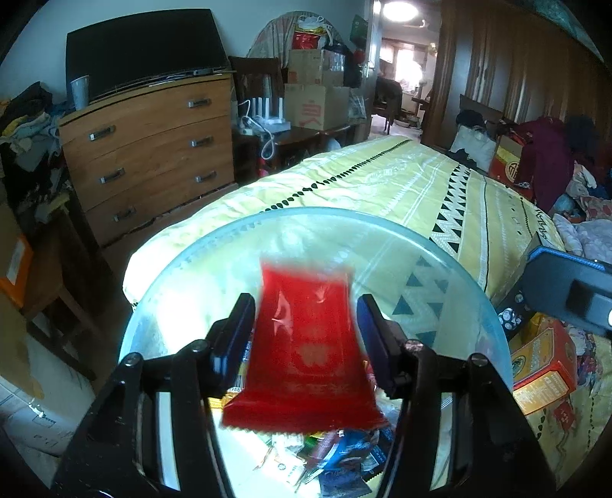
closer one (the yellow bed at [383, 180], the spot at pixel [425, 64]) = the yellow bed at [383, 180]
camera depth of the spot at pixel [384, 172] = 69.2cm
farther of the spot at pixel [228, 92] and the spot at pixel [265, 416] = the spot at pixel [228, 92]
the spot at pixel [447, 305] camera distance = 21.5cm
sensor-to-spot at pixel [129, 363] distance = 5.7cm
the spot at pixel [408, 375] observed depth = 6.3cm
